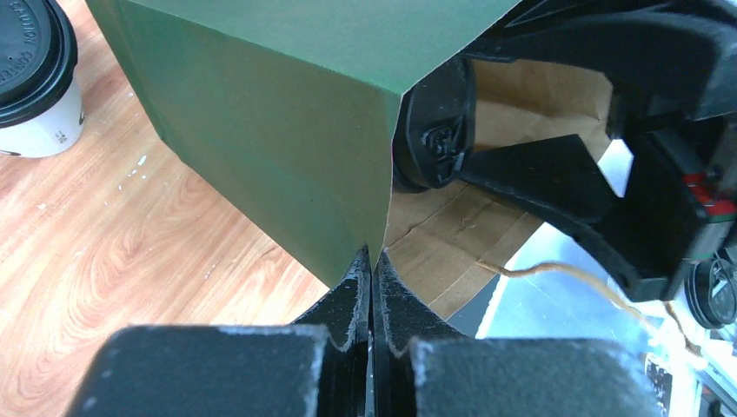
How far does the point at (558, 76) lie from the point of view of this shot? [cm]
Approximately 22.4 centimetres.
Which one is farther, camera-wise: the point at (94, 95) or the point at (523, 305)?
The point at (523, 305).
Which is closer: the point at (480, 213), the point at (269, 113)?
The point at (269, 113).
